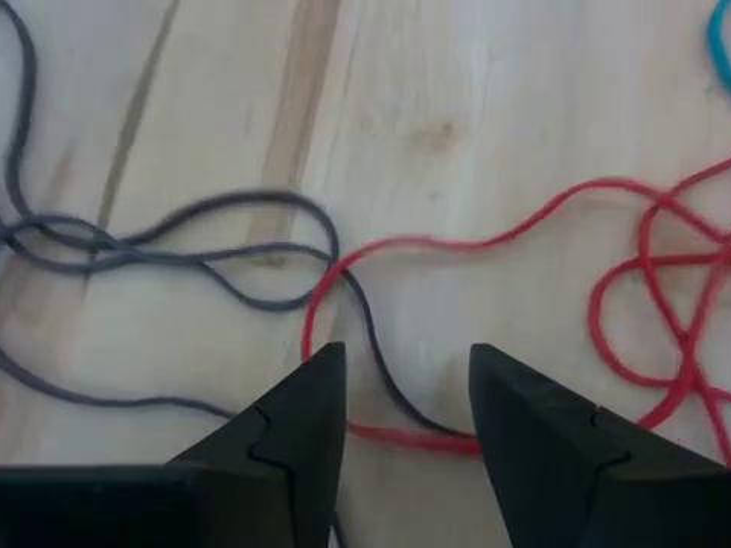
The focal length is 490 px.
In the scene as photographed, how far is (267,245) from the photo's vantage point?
0.390 ft

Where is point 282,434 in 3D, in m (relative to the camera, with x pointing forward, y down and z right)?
(0.065, 0.021, -0.011)

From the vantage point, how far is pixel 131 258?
0.377 feet

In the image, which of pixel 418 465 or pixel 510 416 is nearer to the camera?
pixel 510 416

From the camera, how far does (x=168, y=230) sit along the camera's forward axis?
11.9 centimetres

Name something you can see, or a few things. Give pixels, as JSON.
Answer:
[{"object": "red band", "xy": [485, 242]}, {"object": "dark grey band", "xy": [148, 250]}]

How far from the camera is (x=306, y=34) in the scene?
13.6 cm

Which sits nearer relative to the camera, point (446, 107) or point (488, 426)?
point (488, 426)

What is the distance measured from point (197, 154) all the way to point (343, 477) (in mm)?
85

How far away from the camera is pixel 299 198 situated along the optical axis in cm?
12.3

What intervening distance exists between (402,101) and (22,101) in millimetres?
97

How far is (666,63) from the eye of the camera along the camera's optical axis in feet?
0.47

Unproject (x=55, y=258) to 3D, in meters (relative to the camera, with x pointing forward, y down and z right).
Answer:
(0.115, -0.004, -0.073)

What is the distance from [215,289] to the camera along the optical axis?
11.6 centimetres

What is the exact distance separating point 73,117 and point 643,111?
0.15 m

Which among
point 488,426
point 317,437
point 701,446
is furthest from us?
point 701,446

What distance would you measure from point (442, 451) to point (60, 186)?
11.0 cm

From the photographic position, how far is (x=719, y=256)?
0.13 metres
